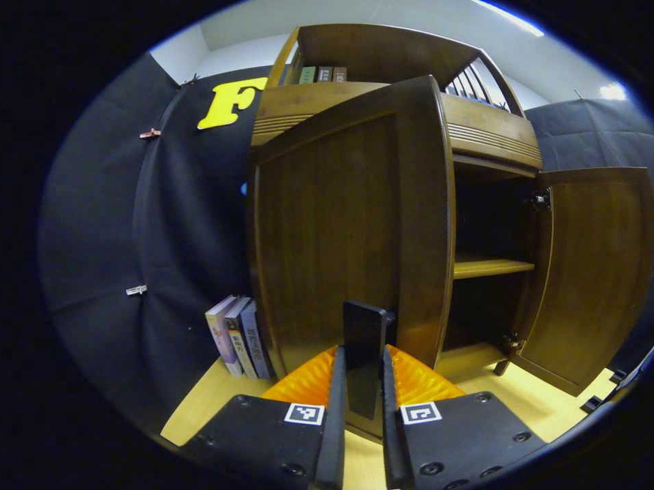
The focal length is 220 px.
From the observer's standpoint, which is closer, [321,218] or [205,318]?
[321,218]

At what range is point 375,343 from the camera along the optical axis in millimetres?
116

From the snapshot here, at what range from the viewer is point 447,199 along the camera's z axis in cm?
12.1

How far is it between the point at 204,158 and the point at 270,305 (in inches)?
29.07

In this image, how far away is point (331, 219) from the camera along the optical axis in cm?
20.6

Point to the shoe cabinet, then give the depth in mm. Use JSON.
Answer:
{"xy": [469, 136], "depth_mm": 273}

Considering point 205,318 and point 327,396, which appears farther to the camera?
point 205,318

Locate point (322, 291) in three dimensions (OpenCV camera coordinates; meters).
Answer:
(-0.006, 0.056, 0.228)

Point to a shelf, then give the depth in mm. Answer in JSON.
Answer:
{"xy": [491, 267], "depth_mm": 341}

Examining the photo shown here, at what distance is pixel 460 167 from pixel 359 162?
0.962 ft

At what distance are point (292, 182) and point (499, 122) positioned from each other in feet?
1.364

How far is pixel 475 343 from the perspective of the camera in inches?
18.36

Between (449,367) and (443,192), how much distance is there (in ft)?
1.713

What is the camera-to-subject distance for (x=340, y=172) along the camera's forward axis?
0.627 ft

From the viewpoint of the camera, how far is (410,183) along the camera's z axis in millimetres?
141

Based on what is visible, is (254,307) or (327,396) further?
(254,307)

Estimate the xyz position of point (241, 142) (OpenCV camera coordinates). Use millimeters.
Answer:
(-343, -440, 707)

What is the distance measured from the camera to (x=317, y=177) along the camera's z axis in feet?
0.701

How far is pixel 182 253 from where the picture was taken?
2.446 ft
